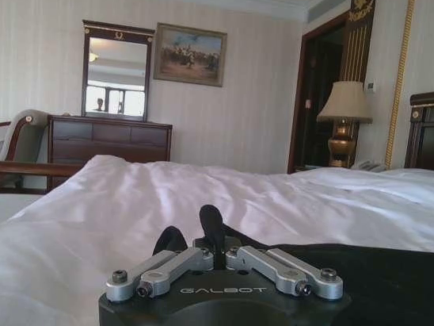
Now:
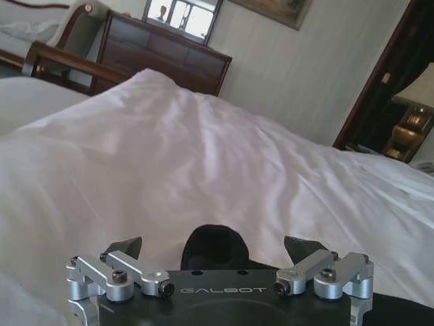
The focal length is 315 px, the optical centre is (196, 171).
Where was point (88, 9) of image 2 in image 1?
[29, 119]
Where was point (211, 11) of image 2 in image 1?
[143, 91]
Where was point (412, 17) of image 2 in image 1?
[308, 53]
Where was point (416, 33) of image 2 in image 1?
[316, 63]
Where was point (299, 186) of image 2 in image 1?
[247, 208]
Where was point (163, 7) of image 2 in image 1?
[99, 99]
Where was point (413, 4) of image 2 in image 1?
[304, 43]
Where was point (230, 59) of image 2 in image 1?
[170, 126]
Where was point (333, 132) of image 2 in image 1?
[284, 161]
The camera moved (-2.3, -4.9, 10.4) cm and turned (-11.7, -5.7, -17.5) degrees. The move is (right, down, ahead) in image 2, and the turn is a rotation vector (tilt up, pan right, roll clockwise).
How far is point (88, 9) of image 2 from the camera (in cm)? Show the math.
In image 1: (29, 119)
Lens distortion: small
Without the rotation = (29, 119) rotated by (11.7, 5.7, 17.5) degrees = (90, 9)
Disparity in x = 90 - 88 = 2 px, too small to triangulate
Depth by eye ~ 241.9 cm
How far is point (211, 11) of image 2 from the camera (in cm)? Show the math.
In image 1: (143, 91)
Lens distortion: small
Without the rotation = (143, 91) rotated by (11.7, 5.7, 17.5) degrees = (210, 11)
Disparity in x = 210 - 211 = -1 px, too small to triangulate
Depth by eye ~ 310.7 cm
